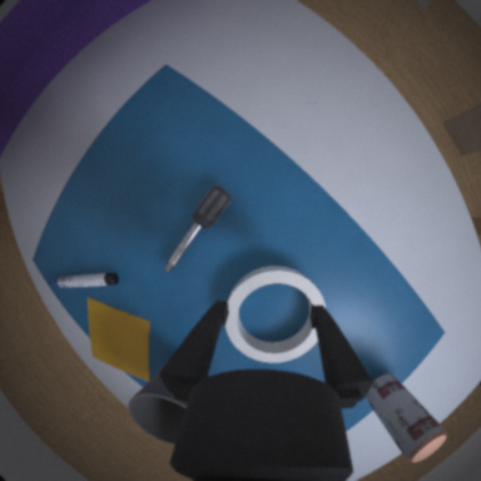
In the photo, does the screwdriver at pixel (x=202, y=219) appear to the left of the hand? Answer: yes
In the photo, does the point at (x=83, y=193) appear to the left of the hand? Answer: yes
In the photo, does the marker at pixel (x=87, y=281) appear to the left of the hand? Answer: yes
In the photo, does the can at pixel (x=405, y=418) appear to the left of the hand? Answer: no
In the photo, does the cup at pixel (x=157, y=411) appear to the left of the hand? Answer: yes
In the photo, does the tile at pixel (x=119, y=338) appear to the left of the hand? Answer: yes
